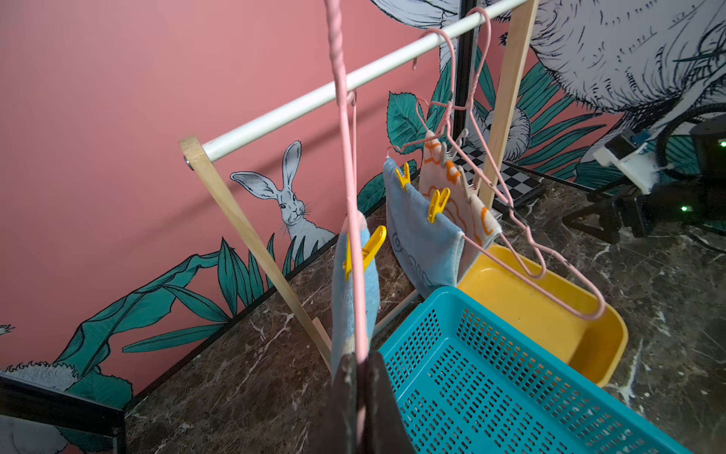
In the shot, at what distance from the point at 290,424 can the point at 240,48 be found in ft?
2.042

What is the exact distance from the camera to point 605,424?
320 millimetres

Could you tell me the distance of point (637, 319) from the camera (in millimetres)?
454

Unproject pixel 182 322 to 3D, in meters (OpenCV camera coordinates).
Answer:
(-0.384, 0.210, 0.559)

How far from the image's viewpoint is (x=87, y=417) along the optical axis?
486 mm

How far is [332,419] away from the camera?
6.5cm

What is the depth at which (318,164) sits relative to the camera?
629mm

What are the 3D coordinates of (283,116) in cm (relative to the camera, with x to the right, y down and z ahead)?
(-6.2, -8.3, 21.6)

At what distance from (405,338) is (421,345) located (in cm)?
5.4

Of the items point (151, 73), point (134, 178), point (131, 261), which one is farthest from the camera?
point (131, 261)

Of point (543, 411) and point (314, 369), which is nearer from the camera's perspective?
point (543, 411)

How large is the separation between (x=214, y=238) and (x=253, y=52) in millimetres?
346

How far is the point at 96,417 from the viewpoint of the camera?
19.67 inches

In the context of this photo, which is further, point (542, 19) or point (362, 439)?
point (542, 19)

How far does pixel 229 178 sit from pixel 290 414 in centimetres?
43.2

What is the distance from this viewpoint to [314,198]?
0.660 m

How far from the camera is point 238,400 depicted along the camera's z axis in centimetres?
49.5

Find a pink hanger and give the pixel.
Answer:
(345, 157)
